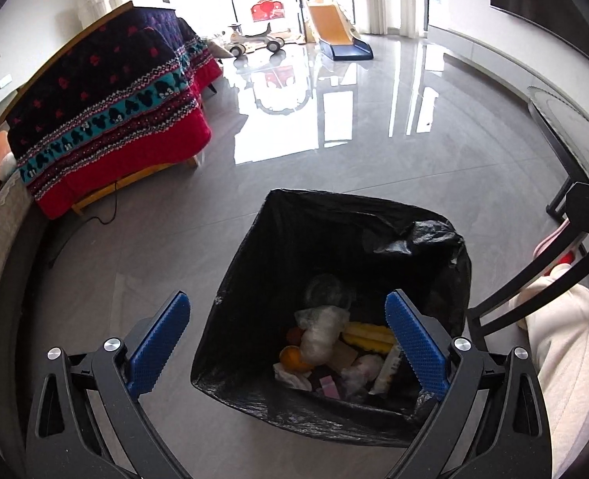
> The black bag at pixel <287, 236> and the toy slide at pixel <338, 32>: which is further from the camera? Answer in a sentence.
Checking the black bag at pixel <287, 236> against the toy slide at pixel <338, 32>, the farther from the camera turns out to be the toy slide.
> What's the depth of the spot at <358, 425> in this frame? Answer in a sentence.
The spot at <358, 425> has a depth from the camera of 21.7cm.
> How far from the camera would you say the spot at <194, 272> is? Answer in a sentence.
The camera is separated from the spot at <194, 272> by 59.1cm.
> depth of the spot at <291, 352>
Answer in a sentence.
The spot at <291, 352> is at a depth of 41.8cm.
